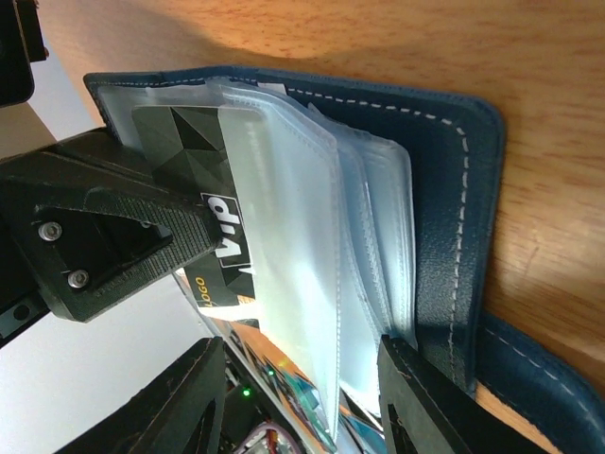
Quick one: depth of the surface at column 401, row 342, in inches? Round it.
3 in
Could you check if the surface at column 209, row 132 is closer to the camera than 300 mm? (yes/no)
yes
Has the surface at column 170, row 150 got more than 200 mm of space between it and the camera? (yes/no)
no
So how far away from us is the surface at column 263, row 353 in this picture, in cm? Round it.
33 cm
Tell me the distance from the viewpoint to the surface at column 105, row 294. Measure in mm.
139 mm
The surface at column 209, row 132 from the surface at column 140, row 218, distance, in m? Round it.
0.04 m
